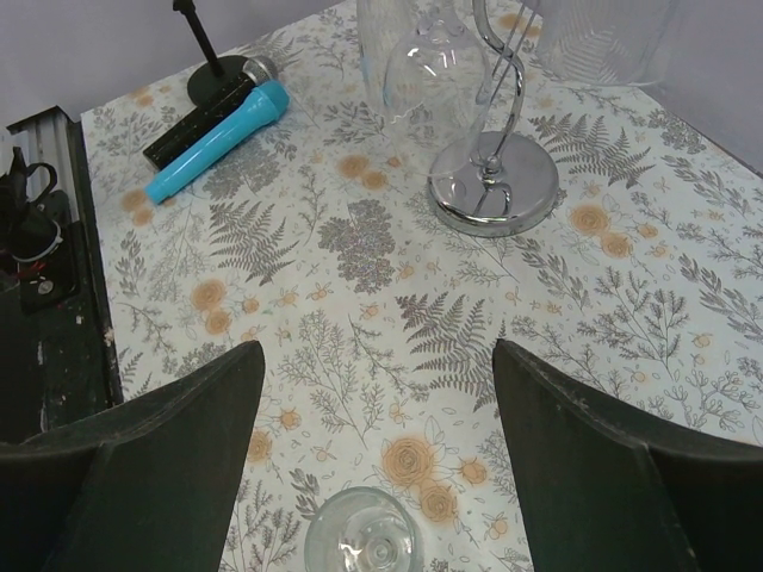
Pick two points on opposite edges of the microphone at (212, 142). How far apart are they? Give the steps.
True size ≈ 23.0 cm
Opposite edges: (146, 191), (285, 90)
Apparent size = √((285 - 146)² + (191 - 90)²) = 172 px
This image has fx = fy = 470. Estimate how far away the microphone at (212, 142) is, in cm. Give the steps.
Depth = focal length × true size / apparent size = 470 × 23.0 / 172 = 62.8 cm
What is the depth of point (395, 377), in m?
0.444
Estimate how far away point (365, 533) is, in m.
0.287
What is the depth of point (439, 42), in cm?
34.7
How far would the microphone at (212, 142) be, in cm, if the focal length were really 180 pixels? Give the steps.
Depth = focal length × true size / apparent size = 180 × 23.0 / 172 = 24.1 cm
